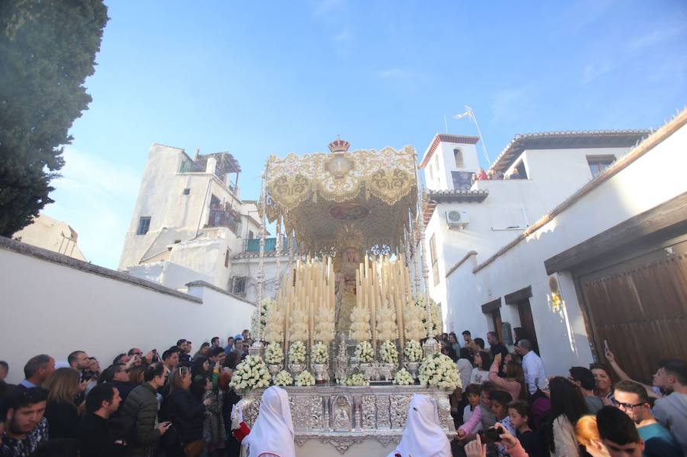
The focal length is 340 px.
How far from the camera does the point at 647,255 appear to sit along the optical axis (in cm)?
407

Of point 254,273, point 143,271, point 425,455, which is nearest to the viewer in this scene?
point 425,455

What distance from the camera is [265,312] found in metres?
4.76

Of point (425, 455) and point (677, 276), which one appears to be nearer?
point (425, 455)

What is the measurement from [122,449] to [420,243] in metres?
4.25

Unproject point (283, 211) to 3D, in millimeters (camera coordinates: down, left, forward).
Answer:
(-301, 1082, 6131)

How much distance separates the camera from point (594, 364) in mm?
3476

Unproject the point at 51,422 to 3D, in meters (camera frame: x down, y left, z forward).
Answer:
(1.56, 2.33, 2.70)

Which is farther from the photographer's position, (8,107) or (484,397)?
(8,107)

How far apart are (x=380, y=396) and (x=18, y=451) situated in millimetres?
3197

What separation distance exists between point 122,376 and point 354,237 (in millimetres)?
4344

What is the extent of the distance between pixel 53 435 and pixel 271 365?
83.1 inches

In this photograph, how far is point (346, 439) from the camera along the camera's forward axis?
12.5 ft

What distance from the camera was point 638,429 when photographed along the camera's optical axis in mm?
2277

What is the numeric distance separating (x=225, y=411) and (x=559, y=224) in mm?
5974

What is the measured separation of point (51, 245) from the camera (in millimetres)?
14311

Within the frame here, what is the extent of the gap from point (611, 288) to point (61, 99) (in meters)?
9.21

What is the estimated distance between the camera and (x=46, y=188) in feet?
18.7

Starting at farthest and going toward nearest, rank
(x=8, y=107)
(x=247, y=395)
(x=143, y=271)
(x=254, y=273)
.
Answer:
(x=254, y=273) → (x=143, y=271) → (x=8, y=107) → (x=247, y=395)

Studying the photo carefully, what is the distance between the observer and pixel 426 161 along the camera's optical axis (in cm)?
2129

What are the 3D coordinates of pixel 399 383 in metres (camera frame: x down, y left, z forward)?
(1.88, -0.68, 4.10)

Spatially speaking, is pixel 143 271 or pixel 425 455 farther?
pixel 143 271

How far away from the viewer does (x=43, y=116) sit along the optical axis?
224 inches
